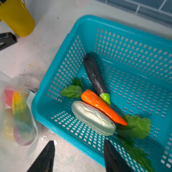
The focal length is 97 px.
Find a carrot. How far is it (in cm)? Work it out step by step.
Position in the image: (99, 105)
Opposite edges: (83, 92), (124, 125)
Size in pixels = √((124 - 83)² + (125 - 92)²) = 53 px
Physical size ≈ 13.7 cm
Depth = focal length × physical size / size in pixels = 97 × 13.7 / 53 = 25.1 cm
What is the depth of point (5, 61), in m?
0.387
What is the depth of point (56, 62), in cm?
22.9
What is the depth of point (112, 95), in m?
0.295
